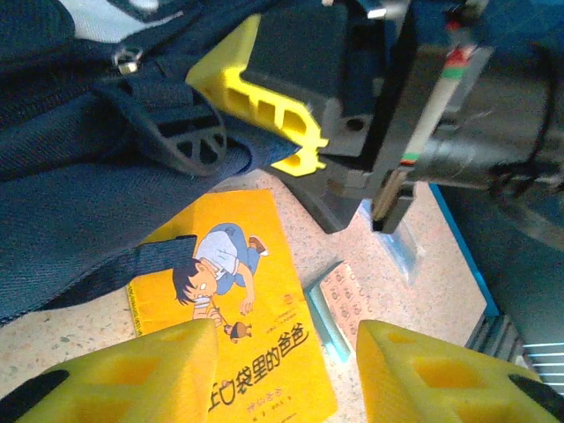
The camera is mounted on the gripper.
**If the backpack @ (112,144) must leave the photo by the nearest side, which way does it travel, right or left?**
Left.

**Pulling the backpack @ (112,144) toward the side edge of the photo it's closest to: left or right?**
Left.

